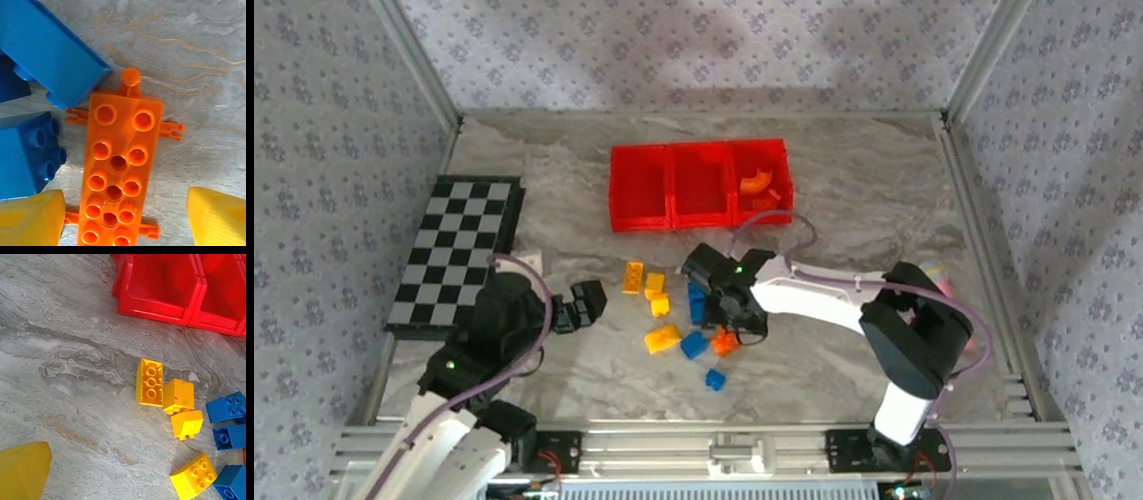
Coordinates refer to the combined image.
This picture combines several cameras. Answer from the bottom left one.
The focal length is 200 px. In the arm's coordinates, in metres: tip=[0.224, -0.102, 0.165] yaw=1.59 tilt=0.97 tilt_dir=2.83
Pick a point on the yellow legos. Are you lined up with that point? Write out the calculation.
Yellow legos: pixel (179, 396)
Spot straight below the gripper: (90, 464)
Offset right in the picture ~ 0.101 m
Offset up in the picture ~ 0.085 m
Picture right, in the arm's axes = (cos(yaw), sin(yaw)) = (cos(1.59), sin(1.59)) = (-0.019, 1.000)
Picture up, in the arm's axes = (-sin(yaw), cos(yaw)) = (-1.000, -0.019)
Move = offset right * picture right + offset up * picture up = 0.101 * (-0.019, 1.000) + 0.085 * (-1.000, -0.019) = (-0.087, 0.099) m
Target = tip + move = (0.224, -0.102) + (-0.087, 0.099) = (0.137, -0.003) m
Distance to move = sqrt((-0.087)**2 + 0.099**2) = 0.132 m
Lined up (within 0.02 m)? 0.132 >= 0.02, so no
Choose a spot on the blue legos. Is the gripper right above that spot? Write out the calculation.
Blue legos: pixel (231, 408)
Spot straight below the gripper: (90, 464)
Offset right in the picture ~ 0.188 m
Offset up in the picture ~ 0.077 m
Picture right, in the arm's axes = (cos(yaw), sin(yaw)) = (cos(1.59), sin(1.59)) = (-0.019, 1.000)
Picture up, in the arm's axes = (-sin(yaw), cos(yaw)) = (-1.000, -0.019)
Move = offset right * picture right + offset up * picture up = 0.188 * (-0.019, 1.000) + 0.077 * (-1.000, -0.019) = (-0.081, 0.187) m
Target = tip + move = (0.224, -0.102) + (-0.081, 0.187) = (0.143, 0.085) m
Distance to move = sqrt((-0.081)**2 + 0.187**2) = 0.204 m
Lined up (within 0.02 m)? 0.204 >= 0.02, so no
